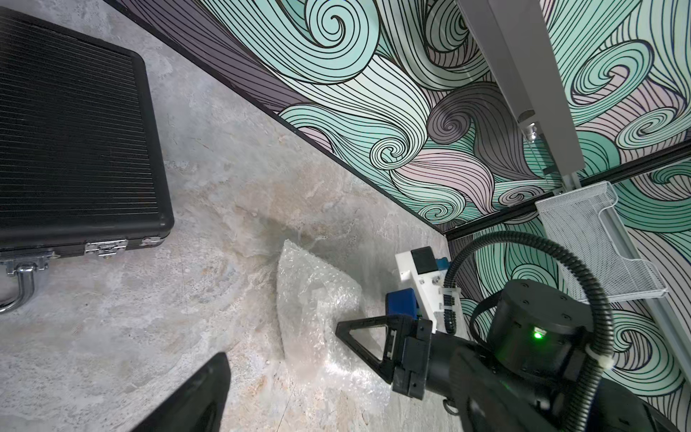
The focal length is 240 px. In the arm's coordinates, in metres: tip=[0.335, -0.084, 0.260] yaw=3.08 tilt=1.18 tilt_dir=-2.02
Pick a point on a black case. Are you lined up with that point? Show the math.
Black case: pixel (74, 130)
Going straight down, the gripper lands at: (181, 373)
Error right in the image ~ -0.155 m
Error up in the image ~ 0.175 m
Image right, in the arm's axes = (cos(yaw), sin(yaw)) = (cos(3.08), sin(3.08)) = (-0.998, 0.062)
Image up, in the arm's axes = (-sin(yaw), cos(yaw)) = (-0.062, -0.998)
Move = error right * image right + error up * image up = -0.155 * (-0.998, 0.062) + 0.175 * (-0.062, -0.998) = (0.144, -0.184) m
Goal = tip + move = (0.335, -0.084) + (0.144, -0.184) = (0.479, -0.268) m
Distance to move = sqrt(0.144**2 + (-0.184)**2) = 0.234 m
Lined up (within 0.02 m)? 0.234 >= 0.02, so no
